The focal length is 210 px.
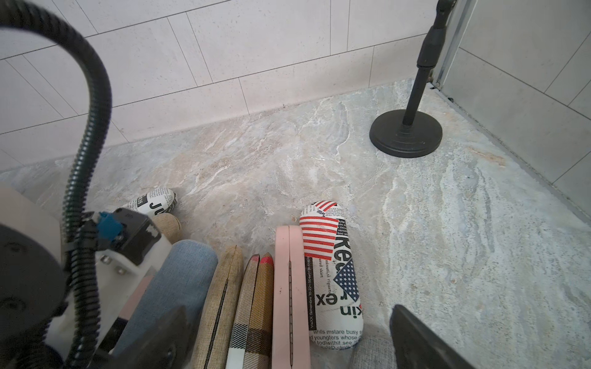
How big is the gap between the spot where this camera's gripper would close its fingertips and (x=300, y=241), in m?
0.129

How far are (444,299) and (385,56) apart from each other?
47.8 cm

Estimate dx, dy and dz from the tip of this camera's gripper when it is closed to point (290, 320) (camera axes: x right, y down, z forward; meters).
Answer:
(0.003, 0.050, 0.085)

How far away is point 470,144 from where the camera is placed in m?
0.340

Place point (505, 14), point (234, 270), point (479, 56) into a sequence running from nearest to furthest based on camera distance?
point (234, 270), point (505, 14), point (479, 56)

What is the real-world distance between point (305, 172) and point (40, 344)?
32.4cm

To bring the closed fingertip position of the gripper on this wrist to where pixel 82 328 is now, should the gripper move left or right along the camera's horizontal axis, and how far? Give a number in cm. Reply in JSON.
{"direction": "left", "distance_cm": 9.9}

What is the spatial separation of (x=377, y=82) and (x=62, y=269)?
24.05 inches

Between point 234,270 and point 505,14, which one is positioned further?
point 505,14

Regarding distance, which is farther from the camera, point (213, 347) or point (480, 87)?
point (480, 87)

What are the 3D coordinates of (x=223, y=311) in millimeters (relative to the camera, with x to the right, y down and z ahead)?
(-60, 103, 200)

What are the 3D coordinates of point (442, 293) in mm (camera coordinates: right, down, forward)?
(172, 100, 227)

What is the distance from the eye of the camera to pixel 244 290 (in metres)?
0.203

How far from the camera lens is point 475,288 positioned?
0.225 metres

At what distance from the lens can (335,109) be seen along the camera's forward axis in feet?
1.512

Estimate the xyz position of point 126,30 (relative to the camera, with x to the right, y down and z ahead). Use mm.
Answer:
(-300, -291, 390)

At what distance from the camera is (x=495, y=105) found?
15.25 inches

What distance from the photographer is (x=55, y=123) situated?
479mm

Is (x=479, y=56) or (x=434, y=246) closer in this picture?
(x=434, y=246)

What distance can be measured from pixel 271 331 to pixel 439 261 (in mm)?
208

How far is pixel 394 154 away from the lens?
13.84 inches

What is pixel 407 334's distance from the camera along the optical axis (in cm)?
8.1

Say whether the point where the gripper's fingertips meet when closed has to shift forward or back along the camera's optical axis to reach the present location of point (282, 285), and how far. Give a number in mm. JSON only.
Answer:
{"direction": "forward", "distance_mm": 97}

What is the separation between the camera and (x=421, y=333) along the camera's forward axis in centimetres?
7.4

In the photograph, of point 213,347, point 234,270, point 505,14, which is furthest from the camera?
point 505,14

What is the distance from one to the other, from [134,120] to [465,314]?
2.269 ft

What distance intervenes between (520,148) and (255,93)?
52.7 centimetres
